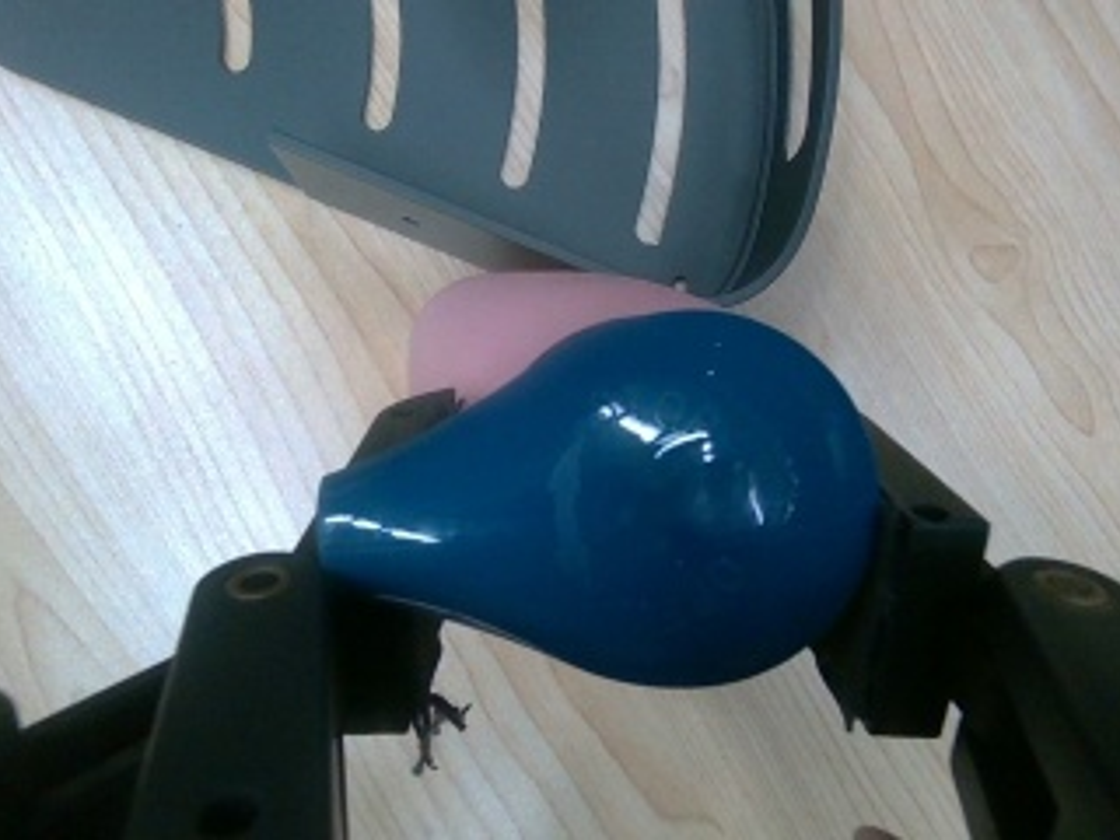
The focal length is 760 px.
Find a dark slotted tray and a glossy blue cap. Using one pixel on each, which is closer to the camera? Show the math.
Dark slotted tray: pixel (124, 54), depth ~ 20.4 cm
Glossy blue cap: pixel (624, 516), depth ~ 7.4 cm
Depths: 7.4 < 20.4
Closer: glossy blue cap
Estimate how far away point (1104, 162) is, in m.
0.225
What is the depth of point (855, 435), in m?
0.079
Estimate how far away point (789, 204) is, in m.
0.187
